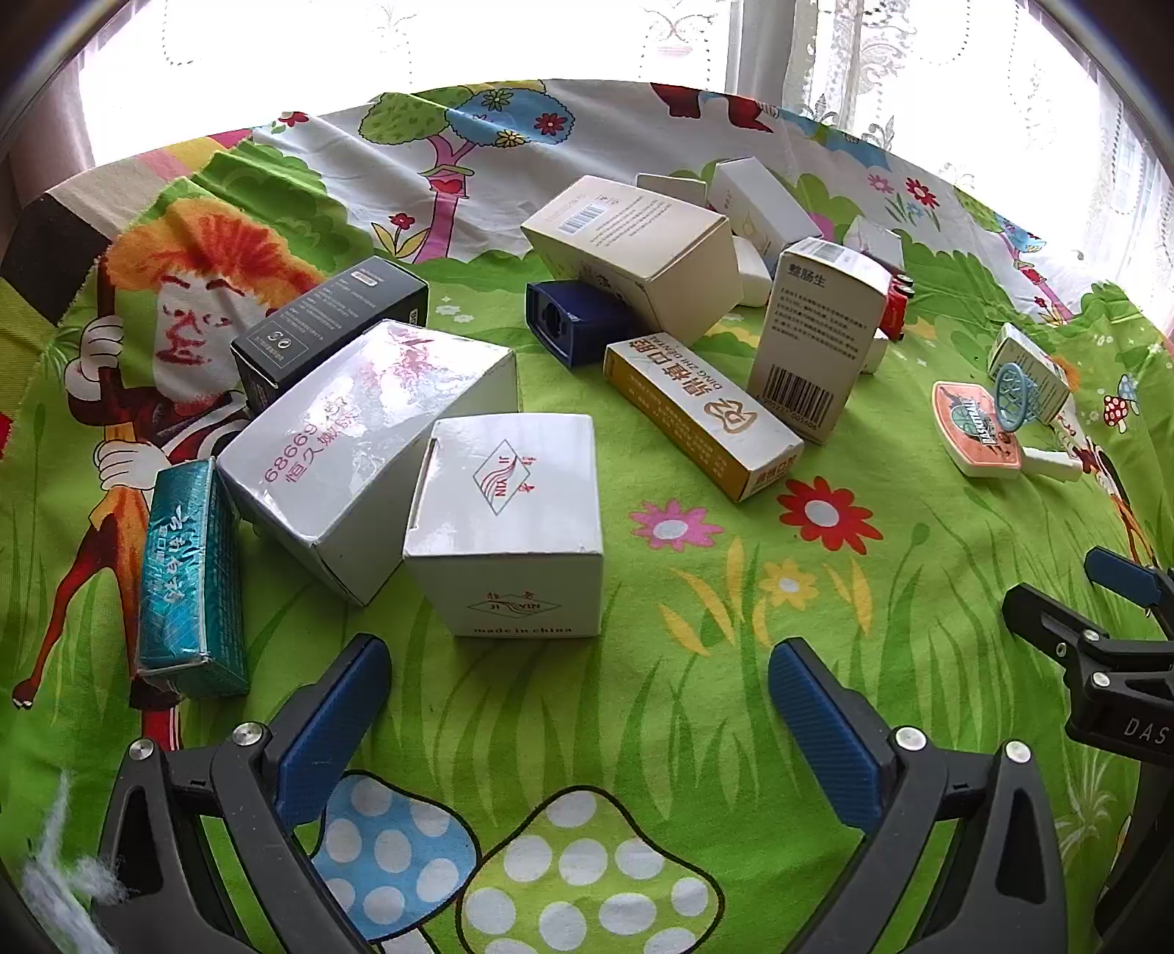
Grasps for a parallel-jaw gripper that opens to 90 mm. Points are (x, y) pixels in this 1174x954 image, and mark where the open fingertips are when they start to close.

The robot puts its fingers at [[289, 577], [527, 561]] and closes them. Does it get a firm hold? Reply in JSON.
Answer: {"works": false, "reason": "finger_hits_object"}

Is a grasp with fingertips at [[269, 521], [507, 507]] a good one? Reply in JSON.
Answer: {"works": false, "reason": "finger_hits_object"}

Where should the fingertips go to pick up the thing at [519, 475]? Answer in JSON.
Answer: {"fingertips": [[401, 611], [627, 507]]}

